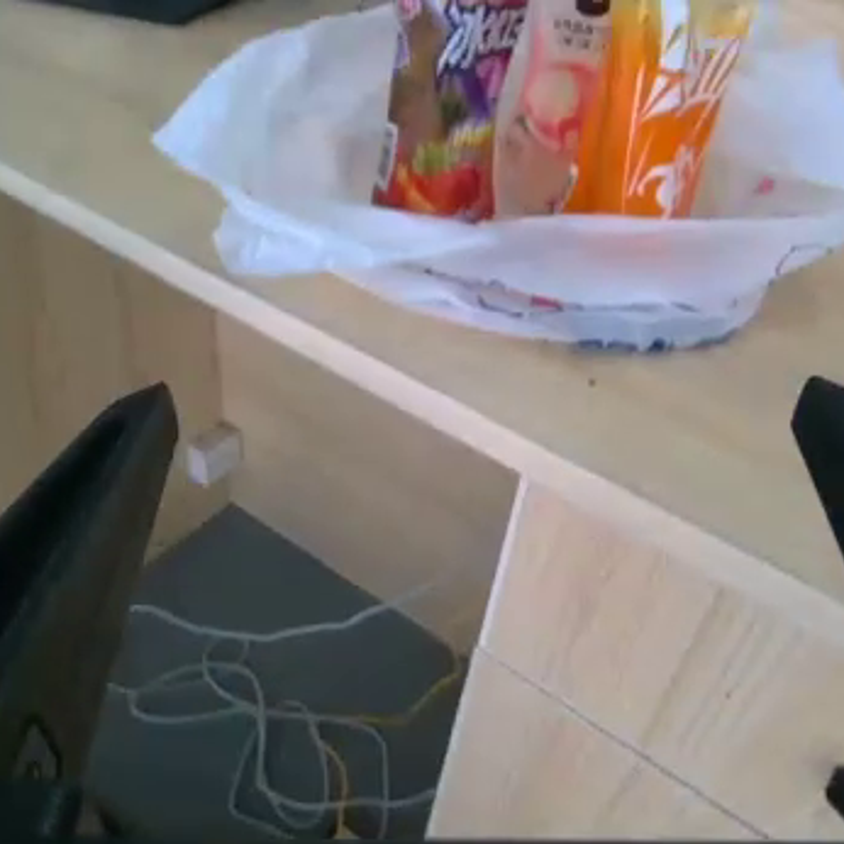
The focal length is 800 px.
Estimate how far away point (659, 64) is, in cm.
34.0
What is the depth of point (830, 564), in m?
0.295
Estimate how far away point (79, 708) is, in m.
0.085
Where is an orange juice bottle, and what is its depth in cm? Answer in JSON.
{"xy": [676, 37], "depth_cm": 33.0}
